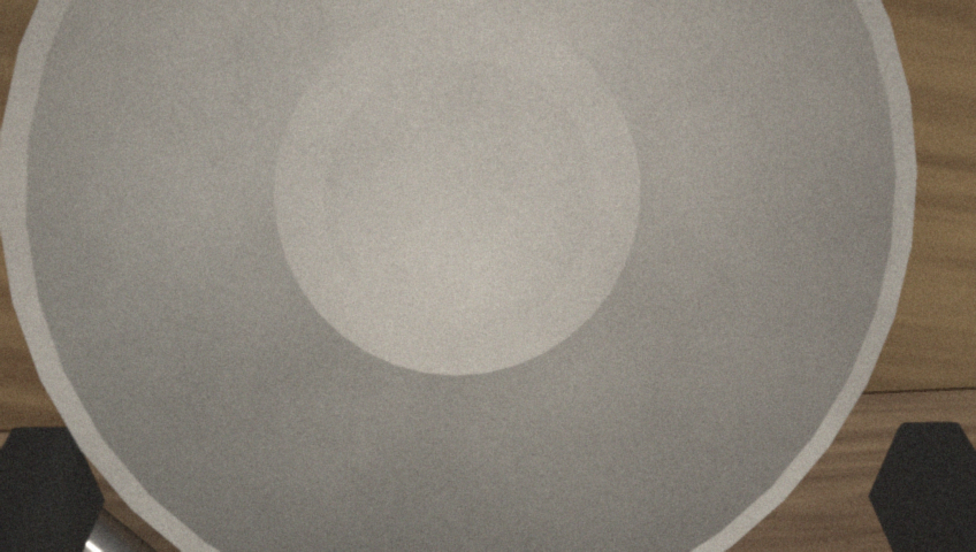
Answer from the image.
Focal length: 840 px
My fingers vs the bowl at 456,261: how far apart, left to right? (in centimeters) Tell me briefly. Best guess: 0.5 cm to the left.
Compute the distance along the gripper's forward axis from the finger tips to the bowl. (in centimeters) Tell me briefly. About 4.2 cm along the axis.
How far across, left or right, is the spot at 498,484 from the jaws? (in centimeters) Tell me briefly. 0.2 cm to the right, roughly.
